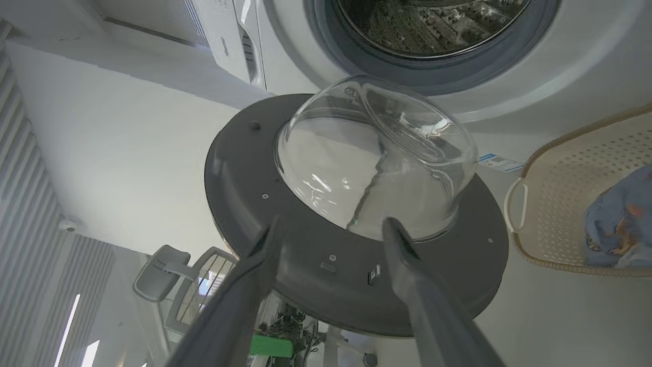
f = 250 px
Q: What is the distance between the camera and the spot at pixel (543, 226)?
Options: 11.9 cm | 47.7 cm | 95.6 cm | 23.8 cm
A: 47.7 cm
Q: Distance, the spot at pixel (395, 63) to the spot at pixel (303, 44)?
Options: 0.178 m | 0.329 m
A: 0.178 m
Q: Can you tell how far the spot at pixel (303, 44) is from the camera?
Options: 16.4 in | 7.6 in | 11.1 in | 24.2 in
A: 16.4 in
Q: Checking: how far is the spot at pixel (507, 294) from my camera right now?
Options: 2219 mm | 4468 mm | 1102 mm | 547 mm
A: 547 mm
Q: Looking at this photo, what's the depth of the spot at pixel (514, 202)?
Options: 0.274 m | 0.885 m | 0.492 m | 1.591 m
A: 0.492 m
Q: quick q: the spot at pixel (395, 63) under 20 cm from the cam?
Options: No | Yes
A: No
